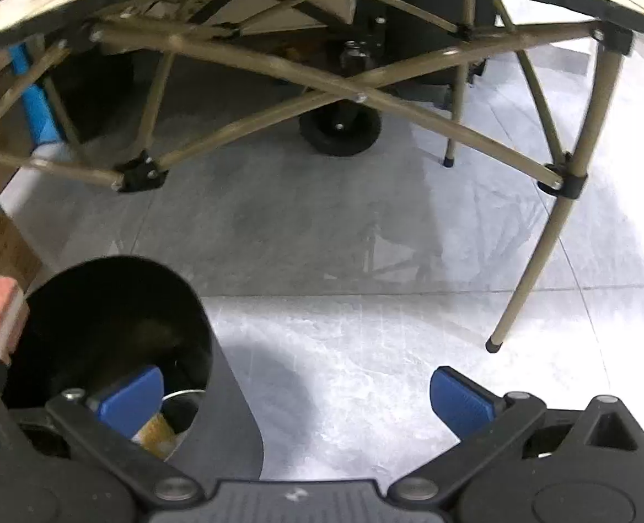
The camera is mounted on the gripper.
Q1. For this image, determine the depth of the spot at pixel (x=227, y=87). Give it in centimetres. Leave out the unit.
A1. 109.9

Q2. Give me the difference in range between the spot at pixel (x=251, y=89) and the spot at pixel (x=51, y=93), the first being farther. Give it in centimetres. Leave out the unit.
A2. 41.2

Q3. Of the spot at pixel (x=584, y=316) and the spot at pixel (x=490, y=93), which has the smaller depth?
A3. spot at pixel (x=584, y=316)

Q4. Give me the direct distance from the spot at pixel (x=584, y=316) to the spot at pixel (x=51, y=93). Give it in centimetres. Leave out the unit.
A4. 111.1

Q5. quick check: the spot at pixel (x=41, y=136) or the spot at pixel (x=450, y=311) closer to cam?
A5. spot at pixel (x=450, y=311)

Q6. Judging from the image, how far is the spot at pixel (x=41, y=136) from the spot at pixel (x=490, y=93) (centimetres)? Leave out the unit.
A6. 134.5

